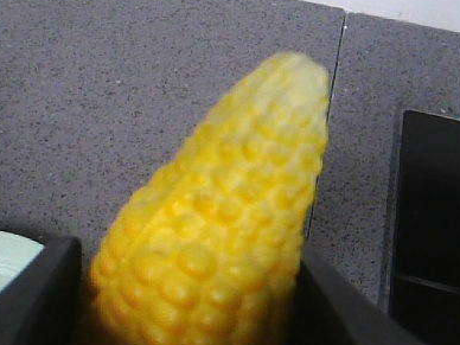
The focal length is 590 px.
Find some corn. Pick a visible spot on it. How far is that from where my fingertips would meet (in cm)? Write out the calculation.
Where the fingertips would meet: at (180, 282), depth ≈ 12.0 cm
Corn: at (185, 313), depth ≈ 9.0 cm
Forward = object depth − fingertip depth = 9.0 − 12.0 = -3.0 cm
Right of the fingertips ≈ 0.1 cm
Down from the fingertips ≈ -0.3 cm
Total distance = √(forward² + right² + down²) = √((-3.0)² + 0.1² + (-0.3)²) = 3.0 cm
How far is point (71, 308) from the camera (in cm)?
10.8
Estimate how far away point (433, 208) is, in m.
0.449
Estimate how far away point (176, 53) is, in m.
0.533
